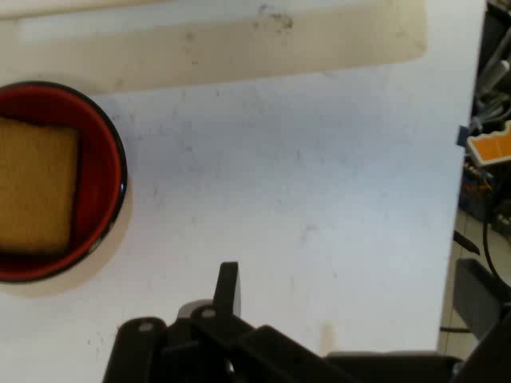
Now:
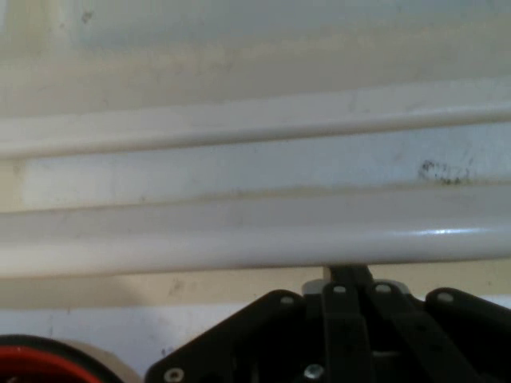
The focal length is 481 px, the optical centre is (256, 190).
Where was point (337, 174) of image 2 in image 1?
[213, 12]
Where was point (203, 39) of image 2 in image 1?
out of view
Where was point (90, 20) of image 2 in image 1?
out of view
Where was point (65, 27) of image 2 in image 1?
out of view
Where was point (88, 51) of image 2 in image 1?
out of view
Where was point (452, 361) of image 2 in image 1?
on the gripper
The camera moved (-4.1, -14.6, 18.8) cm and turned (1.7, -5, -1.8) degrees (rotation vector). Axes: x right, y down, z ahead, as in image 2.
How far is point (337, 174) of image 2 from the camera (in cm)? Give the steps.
In image 1: (213, 12)
Lens distortion: small
Corrected for the turn = (213, 12) rotated by (-1.7, 5, 1.8) degrees = (261, 28)
Shift in y = 28 - 174 = -146 px
Pixels from centre = 28 - 190 = -162 px
Depth = (focal length * move down - pixels from centre * move ahead) / shift = (481 * (-14.6) - (-162) * 18.8) / (-146) = (-7022.6 - (-3045.6)) / (-146) = -3977 / (-146) = 27.2 cm
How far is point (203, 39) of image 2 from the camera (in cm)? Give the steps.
In image 1: out of view, so can't triangulate
Estimated depth: about 31.1 cm
